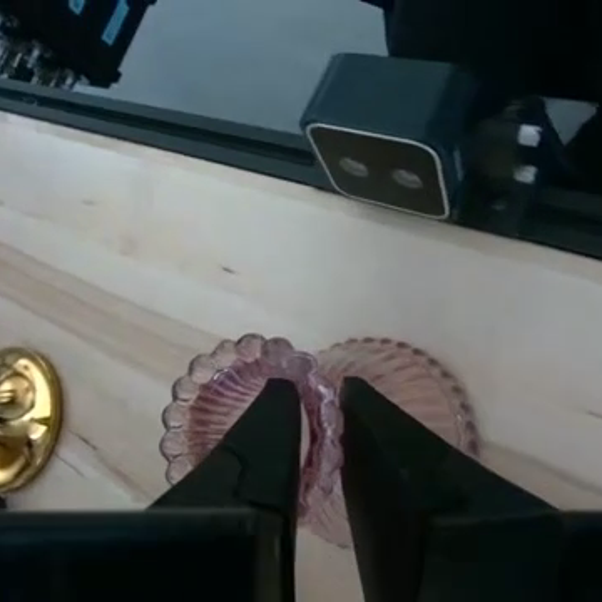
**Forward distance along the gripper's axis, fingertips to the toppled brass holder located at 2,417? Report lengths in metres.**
Approx. 0.123 metres.

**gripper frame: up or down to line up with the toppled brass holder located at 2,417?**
To aim directly at the toppled brass holder located at 2,417, the end effector must shift, in its own frame, down.

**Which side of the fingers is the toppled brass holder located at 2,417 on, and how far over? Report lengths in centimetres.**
For the toppled brass holder located at 2,417: 13.6 centimetres left.

